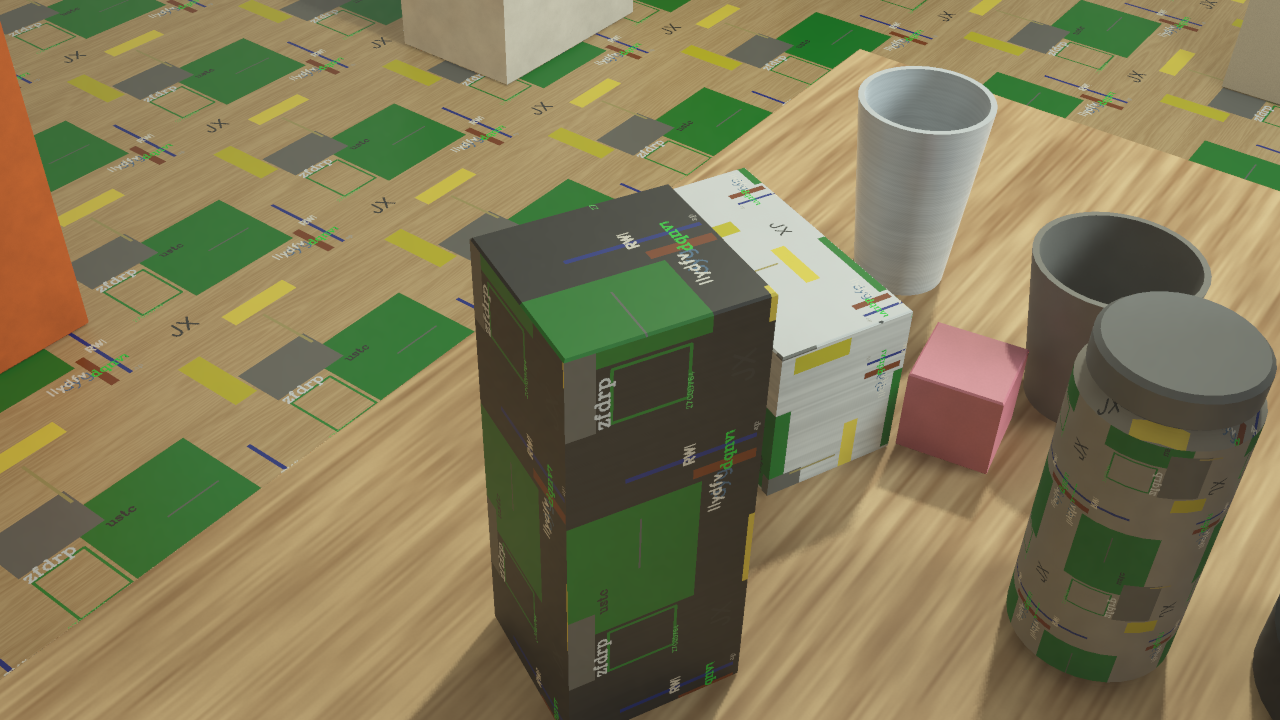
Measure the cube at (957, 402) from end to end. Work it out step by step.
Actual size ≈ 5.8 cm
Edge pixels: (941, 458), (978, 335)
Size in pixels = √((978 - 941)² + (458 - 335)²) = 128 px
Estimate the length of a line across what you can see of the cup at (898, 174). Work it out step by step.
Actual size ≈ 5.8 cm
Edge pixels: (856, 160), (968, 197)
Size in pixels = √((968 - 856)² + (197 - 160)²) = 118 px
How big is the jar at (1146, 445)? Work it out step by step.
Actual size ≈ 15.1 cm
Edge pixels: (1054, 666), (1208, 300)
Size in pixels = √((1208 - 1054)² + (666 - 300)²) = 397 px
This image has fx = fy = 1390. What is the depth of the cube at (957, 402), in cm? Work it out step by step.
Depth = focal length · actual size / size in pixels = 1390 · 5.8 / 128 = 63.0 cm
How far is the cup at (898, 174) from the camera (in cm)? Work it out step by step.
Depth = focal length · actual size / size in pixels = 1390 · 5.8 / 118 = 68.3 cm
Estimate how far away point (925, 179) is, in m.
0.664
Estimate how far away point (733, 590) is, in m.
0.495
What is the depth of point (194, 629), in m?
0.541
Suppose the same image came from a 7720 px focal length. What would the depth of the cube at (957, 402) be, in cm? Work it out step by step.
Depth = focal length · actual size / size in pixels = 7720 · 5.8 / 128 = 349.8 cm
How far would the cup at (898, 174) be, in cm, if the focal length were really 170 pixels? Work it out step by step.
Depth = focal length · actual size / size in pixels = 170 · 5.8 / 118 = 8.4 cm
